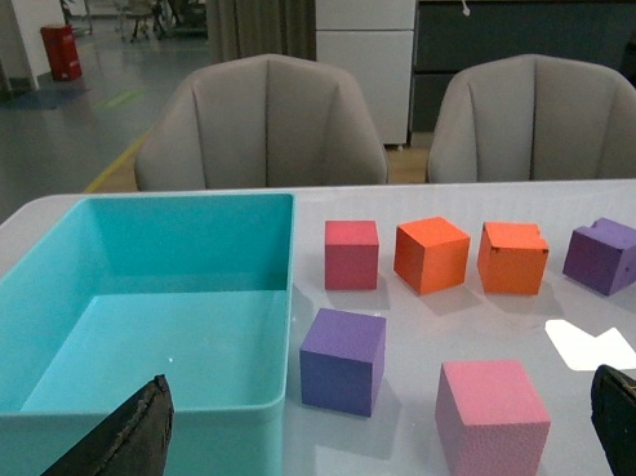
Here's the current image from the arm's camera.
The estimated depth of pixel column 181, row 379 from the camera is 0.45 m.
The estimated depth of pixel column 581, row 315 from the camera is 0.53 m.
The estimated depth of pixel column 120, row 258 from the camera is 0.60 m.
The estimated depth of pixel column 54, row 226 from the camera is 0.50 m.
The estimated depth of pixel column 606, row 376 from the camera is 0.09 m.
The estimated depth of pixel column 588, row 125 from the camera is 1.04 m.
